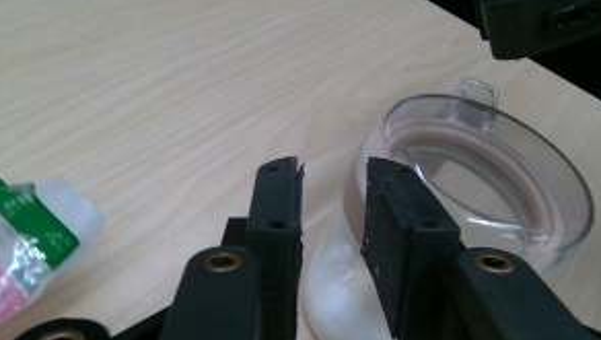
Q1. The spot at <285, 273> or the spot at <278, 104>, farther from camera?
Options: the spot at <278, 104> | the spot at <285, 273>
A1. the spot at <278, 104>

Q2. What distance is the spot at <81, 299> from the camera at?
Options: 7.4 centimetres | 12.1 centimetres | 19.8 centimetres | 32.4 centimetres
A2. 19.8 centimetres

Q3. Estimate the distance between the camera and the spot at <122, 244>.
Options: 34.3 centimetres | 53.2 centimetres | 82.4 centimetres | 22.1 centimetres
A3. 22.1 centimetres

